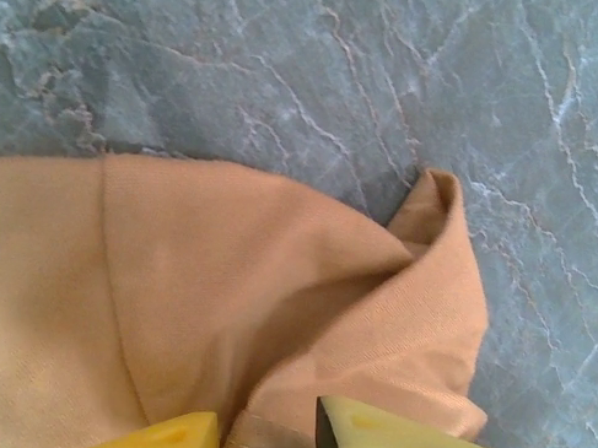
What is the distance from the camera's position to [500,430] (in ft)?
0.56

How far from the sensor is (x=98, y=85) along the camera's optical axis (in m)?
0.08

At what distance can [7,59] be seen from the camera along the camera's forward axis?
7.1cm

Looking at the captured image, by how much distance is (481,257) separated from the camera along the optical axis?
13.9 centimetres

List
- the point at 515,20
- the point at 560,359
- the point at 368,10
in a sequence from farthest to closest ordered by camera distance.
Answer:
the point at 560,359 → the point at 515,20 → the point at 368,10

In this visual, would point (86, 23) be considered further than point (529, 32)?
No

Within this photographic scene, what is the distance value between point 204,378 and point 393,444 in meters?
0.04

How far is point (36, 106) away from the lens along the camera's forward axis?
0.245 feet

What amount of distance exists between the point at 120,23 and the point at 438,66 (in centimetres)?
7.0

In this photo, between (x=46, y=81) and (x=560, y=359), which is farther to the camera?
(x=560, y=359)

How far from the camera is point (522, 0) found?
0.397 ft

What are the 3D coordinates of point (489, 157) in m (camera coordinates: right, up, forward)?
(0.049, 0.017, 0.130)

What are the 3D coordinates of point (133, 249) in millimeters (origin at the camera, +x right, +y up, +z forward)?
(-31, -5, 87)

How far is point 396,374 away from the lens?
0.386 feet

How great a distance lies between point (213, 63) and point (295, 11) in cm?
1.9

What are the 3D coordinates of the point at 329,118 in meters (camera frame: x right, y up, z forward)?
(0.006, 0.022, 0.103)

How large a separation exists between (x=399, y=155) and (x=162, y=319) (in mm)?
65

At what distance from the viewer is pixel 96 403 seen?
0.295ft

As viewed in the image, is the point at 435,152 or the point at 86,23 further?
the point at 435,152

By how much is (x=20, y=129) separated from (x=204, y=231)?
1.42 inches

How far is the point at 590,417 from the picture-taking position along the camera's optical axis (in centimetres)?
20.1

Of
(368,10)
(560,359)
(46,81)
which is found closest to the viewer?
(46,81)

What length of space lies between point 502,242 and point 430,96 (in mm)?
52
